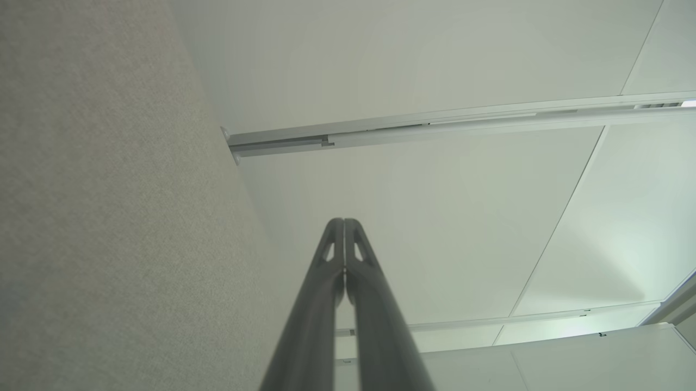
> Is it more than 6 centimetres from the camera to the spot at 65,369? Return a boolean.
true
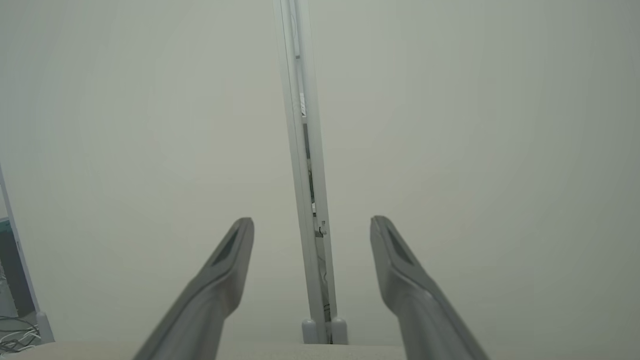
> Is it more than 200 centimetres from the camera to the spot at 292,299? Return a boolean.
false
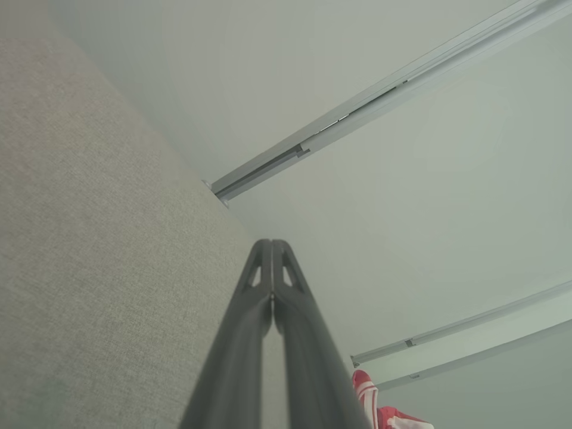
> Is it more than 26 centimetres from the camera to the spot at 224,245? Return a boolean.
true
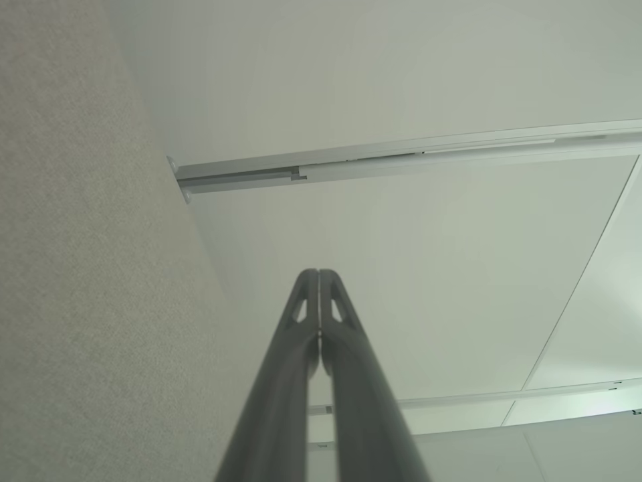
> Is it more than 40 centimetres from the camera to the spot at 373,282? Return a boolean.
true
